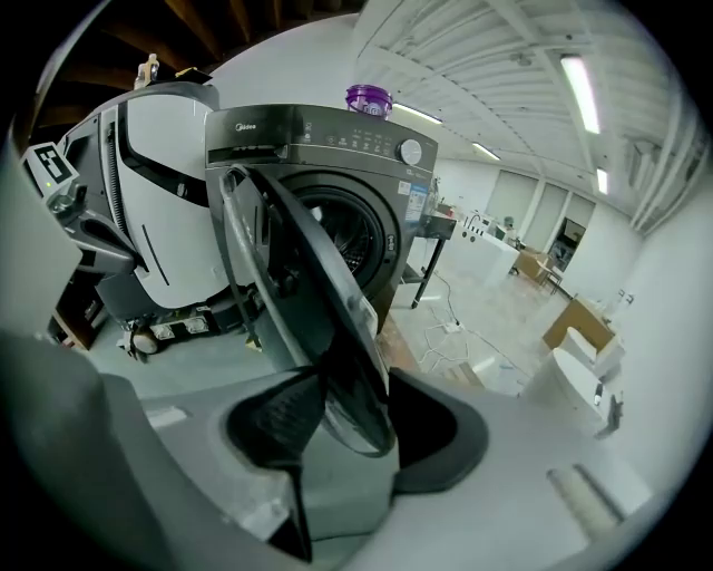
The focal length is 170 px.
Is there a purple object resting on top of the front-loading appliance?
Yes, there is.

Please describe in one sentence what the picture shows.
A wide-angle view from a gripper shows a dark grey Midea washing machine in a white-walled room, with a white and black machine to its left and assorted furniture in the background.

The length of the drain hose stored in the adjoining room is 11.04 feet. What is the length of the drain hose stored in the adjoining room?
The drain hose stored in the adjoining room is 11.04 feet long.

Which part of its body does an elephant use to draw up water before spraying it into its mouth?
An elephant uses its trunk to draw up water.

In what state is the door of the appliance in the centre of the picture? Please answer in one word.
Open

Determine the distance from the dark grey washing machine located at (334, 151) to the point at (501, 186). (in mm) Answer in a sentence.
The actual distance between the dark grey washing machine located at (334, 151) and the point at (501, 186) is close to 6007 mm.

